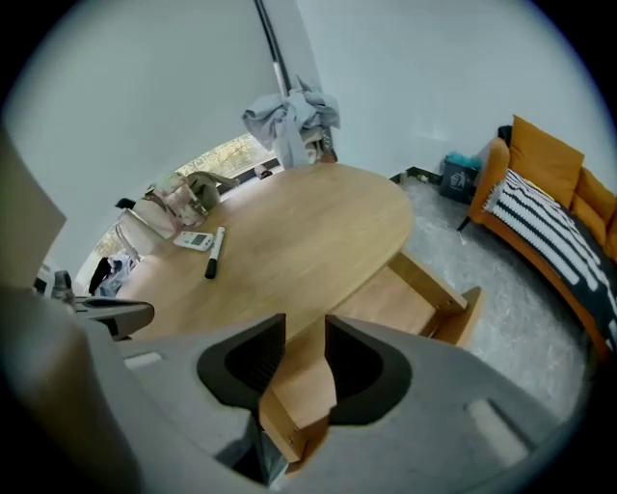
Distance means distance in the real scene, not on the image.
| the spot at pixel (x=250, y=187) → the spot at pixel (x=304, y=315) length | 47.3 cm |
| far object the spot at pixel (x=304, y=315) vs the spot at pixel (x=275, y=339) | The spot at pixel (x=304, y=315) |
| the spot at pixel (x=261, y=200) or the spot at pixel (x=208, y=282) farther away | The spot at pixel (x=261, y=200) |
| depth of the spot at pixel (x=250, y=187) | 48.5 cm |
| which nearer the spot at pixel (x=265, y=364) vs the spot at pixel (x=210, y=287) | The spot at pixel (x=265, y=364) |
